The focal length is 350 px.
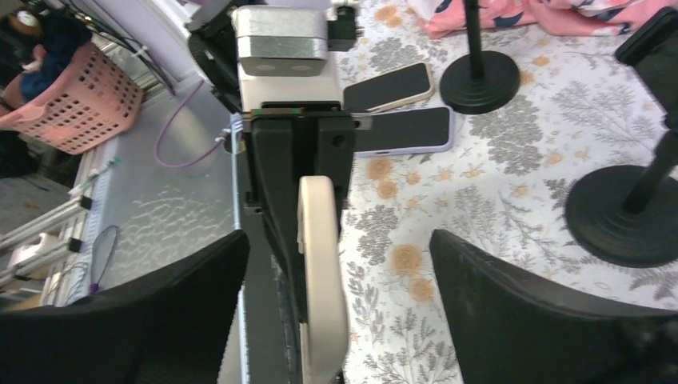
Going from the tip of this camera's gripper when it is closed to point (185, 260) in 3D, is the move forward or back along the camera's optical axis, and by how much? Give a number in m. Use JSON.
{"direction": "back", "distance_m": 0.043}

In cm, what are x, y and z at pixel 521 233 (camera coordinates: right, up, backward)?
(20.5, -4.2, -39.3)

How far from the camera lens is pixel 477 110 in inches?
19.12

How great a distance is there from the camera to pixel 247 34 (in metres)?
0.15

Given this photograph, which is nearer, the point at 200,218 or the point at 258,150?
the point at 258,150

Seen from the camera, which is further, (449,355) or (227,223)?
(227,223)

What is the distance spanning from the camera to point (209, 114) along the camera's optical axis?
75.0cm

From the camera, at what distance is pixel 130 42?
77.2cm

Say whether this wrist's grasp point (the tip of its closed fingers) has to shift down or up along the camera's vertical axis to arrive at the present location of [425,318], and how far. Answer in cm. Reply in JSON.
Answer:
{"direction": "down", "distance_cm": 12.1}

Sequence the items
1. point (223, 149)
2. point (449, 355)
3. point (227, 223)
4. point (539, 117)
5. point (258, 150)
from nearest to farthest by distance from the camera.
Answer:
point (258, 150) → point (449, 355) → point (539, 117) → point (227, 223) → point (223, 149)

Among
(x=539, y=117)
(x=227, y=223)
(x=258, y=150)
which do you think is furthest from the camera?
(x=227, y=223)

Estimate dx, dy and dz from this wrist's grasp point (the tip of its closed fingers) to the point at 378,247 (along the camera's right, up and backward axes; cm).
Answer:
(4.8, -4.9, -30.4)

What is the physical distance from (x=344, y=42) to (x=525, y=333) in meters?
0.14

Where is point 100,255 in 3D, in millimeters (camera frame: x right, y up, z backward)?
(-471, -116, -667)

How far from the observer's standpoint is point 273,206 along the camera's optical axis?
0.681 feet

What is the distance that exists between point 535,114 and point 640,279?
229 millimetres

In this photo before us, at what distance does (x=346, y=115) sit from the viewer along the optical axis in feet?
0.68

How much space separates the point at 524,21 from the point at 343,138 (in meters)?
0.48

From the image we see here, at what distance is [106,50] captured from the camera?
933mm

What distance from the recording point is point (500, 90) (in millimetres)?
475

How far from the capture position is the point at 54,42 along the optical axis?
2.362ft

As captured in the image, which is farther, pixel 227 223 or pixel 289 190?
pixel 227 223

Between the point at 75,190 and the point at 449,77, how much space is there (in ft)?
2.83

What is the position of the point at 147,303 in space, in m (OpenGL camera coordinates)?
(-0.042, -0.023, -0.074)

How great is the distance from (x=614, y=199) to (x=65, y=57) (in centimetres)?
99.0

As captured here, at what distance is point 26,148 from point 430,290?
2503 mm

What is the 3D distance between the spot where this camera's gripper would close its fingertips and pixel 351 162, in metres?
0.07
